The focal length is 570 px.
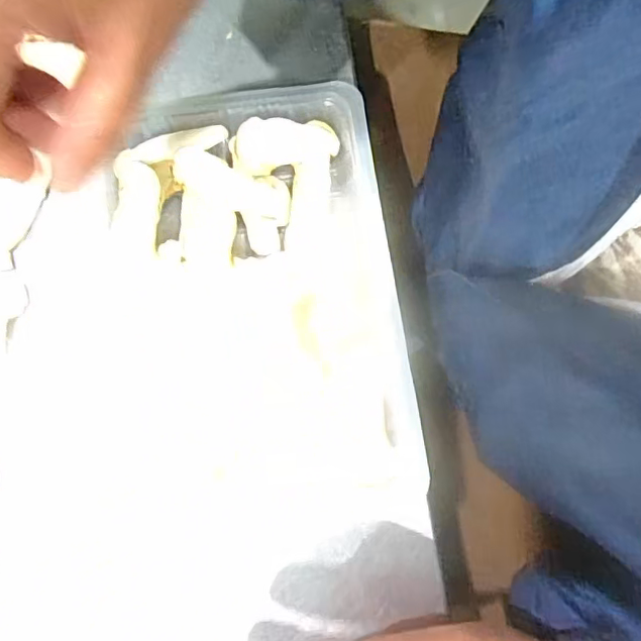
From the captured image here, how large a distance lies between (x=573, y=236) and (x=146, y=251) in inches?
7.56

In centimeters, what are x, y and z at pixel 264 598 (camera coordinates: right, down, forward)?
(-2.6, 12.7, 26.2)

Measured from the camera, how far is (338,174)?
0.953ft

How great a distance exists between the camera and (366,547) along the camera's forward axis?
0.866ft

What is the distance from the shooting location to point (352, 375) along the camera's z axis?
0.273 m

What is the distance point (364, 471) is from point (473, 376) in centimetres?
6.7

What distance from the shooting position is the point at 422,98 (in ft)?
1.308

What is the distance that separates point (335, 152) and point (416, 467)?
0.161m

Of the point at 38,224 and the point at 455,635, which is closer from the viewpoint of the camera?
the point at 455,635

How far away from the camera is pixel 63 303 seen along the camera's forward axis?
0.276 m

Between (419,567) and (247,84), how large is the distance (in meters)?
0.263

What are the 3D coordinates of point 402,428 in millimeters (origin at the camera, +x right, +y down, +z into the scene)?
(38, 50, 266)

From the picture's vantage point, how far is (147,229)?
0.278 m

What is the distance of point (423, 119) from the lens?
0.399 m

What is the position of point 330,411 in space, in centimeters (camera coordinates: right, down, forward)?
(0.5, 4.3, 27.2)

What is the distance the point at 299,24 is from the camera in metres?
0.304

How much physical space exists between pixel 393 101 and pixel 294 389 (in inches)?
9.22

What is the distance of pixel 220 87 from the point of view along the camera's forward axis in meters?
0.310

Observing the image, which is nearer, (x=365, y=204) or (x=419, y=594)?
(x=419, y=594)

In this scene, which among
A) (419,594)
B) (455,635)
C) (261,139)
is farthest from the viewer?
(261,139)

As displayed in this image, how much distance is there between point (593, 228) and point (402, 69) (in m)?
0.257

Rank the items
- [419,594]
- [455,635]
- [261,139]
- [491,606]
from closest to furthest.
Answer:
[455,635]
[419,594]
[261,139]
[491,606]

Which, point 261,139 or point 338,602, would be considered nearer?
point 338,602
